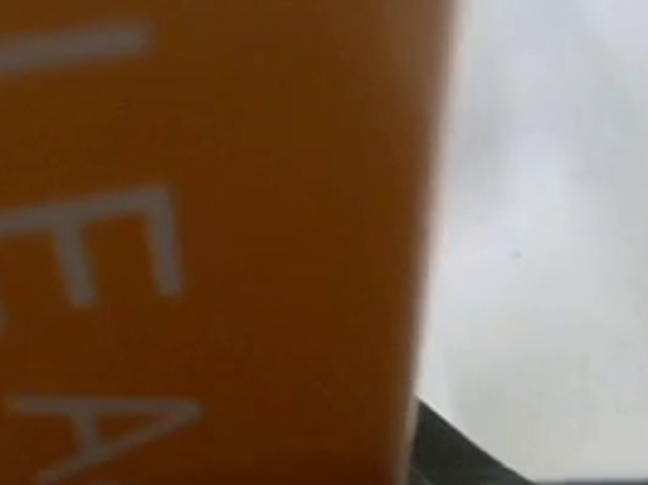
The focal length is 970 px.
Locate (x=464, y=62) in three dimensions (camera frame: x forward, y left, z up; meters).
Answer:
(0.676, -0.098, 0.127)

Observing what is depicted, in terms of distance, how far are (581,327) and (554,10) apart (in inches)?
11.49

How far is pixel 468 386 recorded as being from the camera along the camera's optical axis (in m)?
0.472

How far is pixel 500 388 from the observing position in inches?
18.25

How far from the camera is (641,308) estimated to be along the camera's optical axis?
0.461 meters

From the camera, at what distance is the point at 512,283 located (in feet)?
1.663

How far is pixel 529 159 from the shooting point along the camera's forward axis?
571mm

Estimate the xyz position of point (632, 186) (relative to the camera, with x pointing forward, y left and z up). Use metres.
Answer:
(0.521, -0.165, 0.031)

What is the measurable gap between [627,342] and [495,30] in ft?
1.011

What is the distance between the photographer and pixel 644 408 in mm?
424

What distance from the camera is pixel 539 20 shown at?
67.2 centimetres

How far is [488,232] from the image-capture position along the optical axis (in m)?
0.542

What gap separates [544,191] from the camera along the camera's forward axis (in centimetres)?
54.7

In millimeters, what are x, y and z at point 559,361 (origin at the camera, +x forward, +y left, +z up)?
(461, -111, -56)
